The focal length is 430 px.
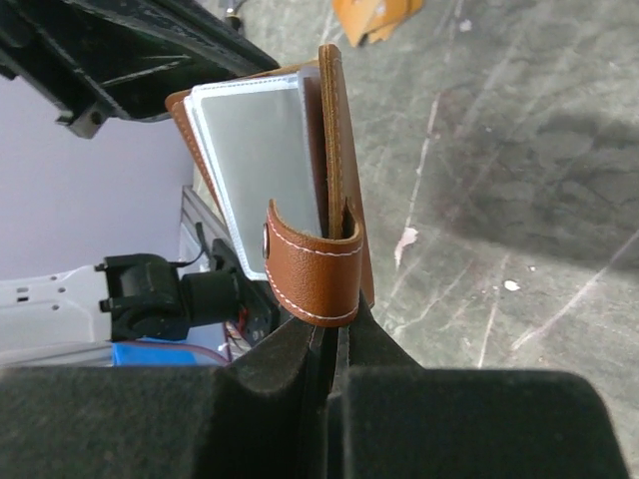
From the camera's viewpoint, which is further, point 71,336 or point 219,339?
point 219,339

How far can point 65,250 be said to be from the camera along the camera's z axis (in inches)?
27.95

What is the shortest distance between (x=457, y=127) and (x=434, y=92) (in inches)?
1.16

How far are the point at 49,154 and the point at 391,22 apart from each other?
0.565m

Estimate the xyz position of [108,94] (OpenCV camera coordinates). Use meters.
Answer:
(-0.094, -0.065, 0.201)

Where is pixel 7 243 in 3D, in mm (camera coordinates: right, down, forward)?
(-453, 6, 667)

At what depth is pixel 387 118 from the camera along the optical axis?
29.1 centimetres

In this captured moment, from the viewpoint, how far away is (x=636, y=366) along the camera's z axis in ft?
0.537

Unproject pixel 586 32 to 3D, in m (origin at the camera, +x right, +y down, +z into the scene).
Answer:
(0.114, -0.089, 0.174)

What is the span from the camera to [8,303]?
0.405m

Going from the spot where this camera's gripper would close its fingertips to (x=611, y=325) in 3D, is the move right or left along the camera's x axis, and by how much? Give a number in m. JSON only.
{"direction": "right", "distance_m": 0.116}

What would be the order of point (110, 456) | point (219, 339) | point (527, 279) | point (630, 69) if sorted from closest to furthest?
point (110, 456)
point (630, 69)
point (527, 279)
point (219, 339)

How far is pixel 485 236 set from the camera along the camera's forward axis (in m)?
0.226

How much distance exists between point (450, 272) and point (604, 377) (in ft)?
0.313

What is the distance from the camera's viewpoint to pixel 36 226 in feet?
2.217

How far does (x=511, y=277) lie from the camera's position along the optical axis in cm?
21.3

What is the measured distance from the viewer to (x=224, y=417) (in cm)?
3.6

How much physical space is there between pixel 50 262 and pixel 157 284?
350mm

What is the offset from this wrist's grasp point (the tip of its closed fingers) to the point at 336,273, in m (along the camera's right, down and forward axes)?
(-0.003, -0.010, -0.051)

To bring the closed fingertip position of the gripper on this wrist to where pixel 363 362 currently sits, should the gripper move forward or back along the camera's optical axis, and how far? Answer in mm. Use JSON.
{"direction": "back", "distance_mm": 70}

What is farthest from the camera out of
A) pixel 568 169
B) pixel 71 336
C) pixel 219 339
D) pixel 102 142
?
pixel 102 142

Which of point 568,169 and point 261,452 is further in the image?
point 568,169

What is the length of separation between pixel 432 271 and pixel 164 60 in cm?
18.1

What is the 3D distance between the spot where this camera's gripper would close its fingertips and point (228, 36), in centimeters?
11.2

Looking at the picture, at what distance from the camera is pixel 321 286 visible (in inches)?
3.90

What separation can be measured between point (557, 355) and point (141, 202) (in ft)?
2.255

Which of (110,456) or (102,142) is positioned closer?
(110,456)
